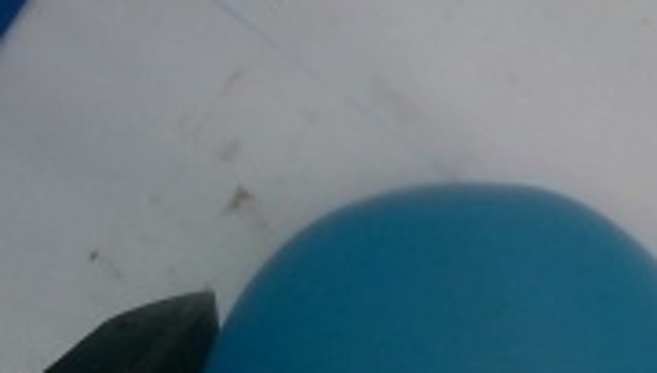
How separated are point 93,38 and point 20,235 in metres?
0.06

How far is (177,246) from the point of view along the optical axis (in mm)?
236

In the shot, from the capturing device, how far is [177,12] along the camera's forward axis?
237mm

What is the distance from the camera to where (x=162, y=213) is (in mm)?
236

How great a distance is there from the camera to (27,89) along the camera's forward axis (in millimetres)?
241

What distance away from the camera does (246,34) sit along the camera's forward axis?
0.770 feet

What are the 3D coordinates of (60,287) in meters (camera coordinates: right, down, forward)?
(-0.074, 0.029, 0.239)

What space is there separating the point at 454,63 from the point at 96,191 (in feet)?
0.35

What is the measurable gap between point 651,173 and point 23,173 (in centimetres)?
17.8

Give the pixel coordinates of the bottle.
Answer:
(476, 371)

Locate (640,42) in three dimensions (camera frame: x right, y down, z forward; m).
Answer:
(0.091, -0.043, 0.226)

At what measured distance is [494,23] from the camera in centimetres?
22.9

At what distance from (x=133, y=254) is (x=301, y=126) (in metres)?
0.06

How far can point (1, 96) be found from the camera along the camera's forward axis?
0.24 meters

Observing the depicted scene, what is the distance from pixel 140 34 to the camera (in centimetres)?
23.8
